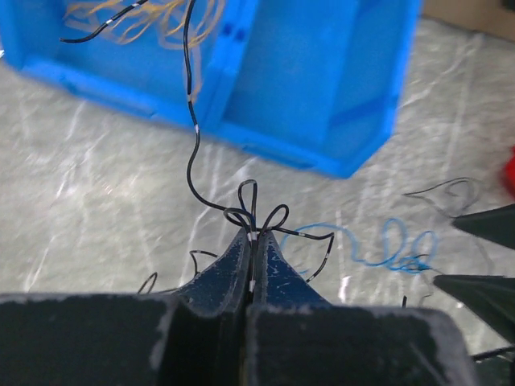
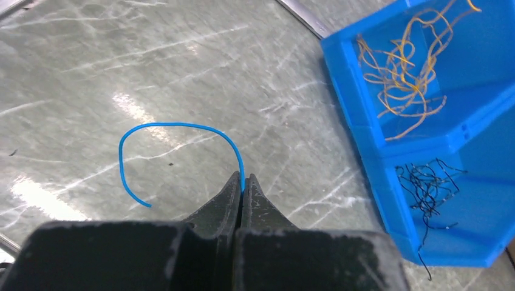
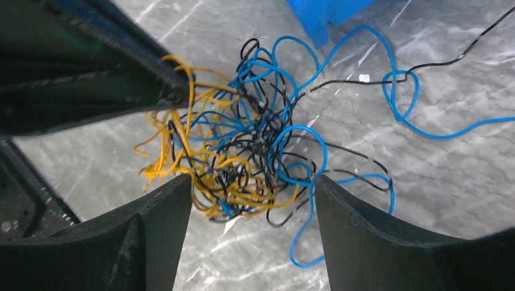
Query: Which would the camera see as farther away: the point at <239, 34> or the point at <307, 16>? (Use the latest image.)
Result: point at <239, 34>
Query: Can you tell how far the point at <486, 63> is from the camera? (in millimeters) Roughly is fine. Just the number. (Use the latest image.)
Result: 160
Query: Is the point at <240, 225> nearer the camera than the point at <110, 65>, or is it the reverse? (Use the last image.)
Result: point at <110, 65>
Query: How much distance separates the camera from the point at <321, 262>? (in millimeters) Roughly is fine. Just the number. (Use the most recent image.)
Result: 197
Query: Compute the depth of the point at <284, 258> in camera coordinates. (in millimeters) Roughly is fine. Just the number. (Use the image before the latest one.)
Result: 31
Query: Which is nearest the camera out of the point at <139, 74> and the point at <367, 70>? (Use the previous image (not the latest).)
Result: point at <139, 74>
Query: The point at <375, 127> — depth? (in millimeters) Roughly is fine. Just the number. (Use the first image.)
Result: 300
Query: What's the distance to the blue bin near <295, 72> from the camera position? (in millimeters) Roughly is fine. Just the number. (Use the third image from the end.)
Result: 388
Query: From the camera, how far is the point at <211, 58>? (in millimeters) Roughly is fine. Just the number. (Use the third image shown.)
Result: 220
